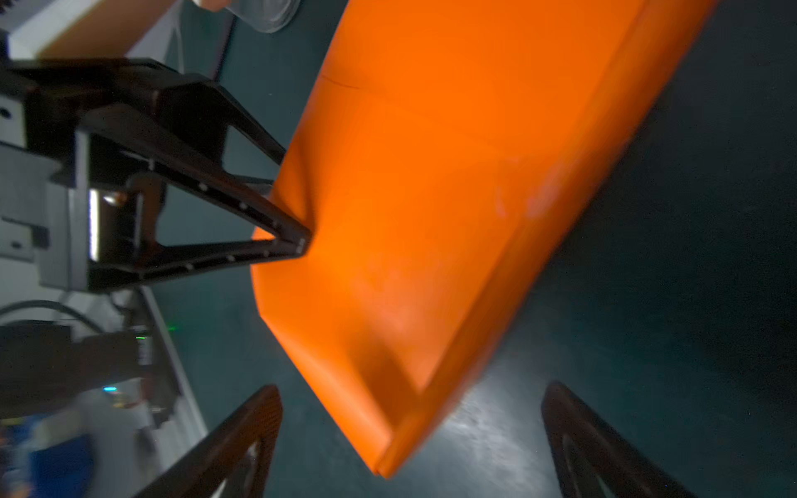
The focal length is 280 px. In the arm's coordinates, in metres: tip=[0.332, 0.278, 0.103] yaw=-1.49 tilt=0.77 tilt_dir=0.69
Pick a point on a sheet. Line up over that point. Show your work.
Sheet: pixel (453, 194)
Going straight down, the gripper lands at: (476, 353)
Error right in the image: about 0.018 m, after correcting for the viewing angle (in raw pixels, the point is left of the landing spot)
Error up in the image: about 0.068 m
Image right, in the arm's axes = (cos(yaw), sin(yaw)) = (cos(-1.49), sin(-1.49)) = (0.081, -0.997)
Image up, in the arm's axes = (-sin(yaw), cos(yaw)) = (0.997, 0.081)
Move = error right * image right + error up * image up = 0.018 * (0.081, -0.997) + 0.068 * (0.997, 0.081) = (0.069, -0.012) m
Target = tip + move = (0.332, 0.278) + (0.069, -0.012) = (0.401, 0.266) m
Length of the move = sqrt(0.069^2 + (-0.012)^2) = 0.070 m
Already lined up (within 0.02 m)? 0.070 >= 0.02, so no
